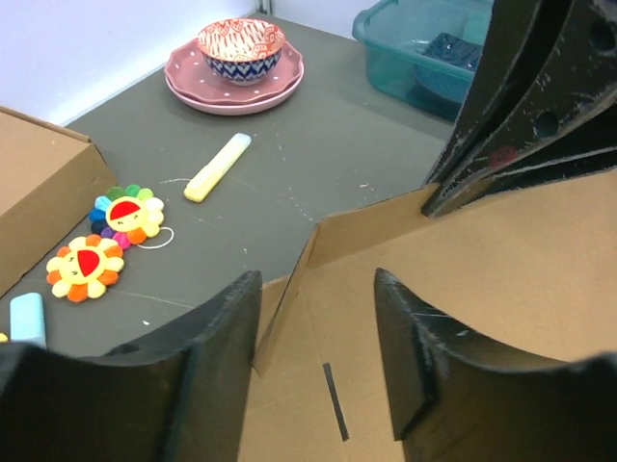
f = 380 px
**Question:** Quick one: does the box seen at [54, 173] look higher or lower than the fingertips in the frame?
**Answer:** higher

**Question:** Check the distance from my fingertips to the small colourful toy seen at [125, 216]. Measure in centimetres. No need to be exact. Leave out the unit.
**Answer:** 30

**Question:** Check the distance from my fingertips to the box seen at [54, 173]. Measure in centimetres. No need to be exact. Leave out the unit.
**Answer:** 34

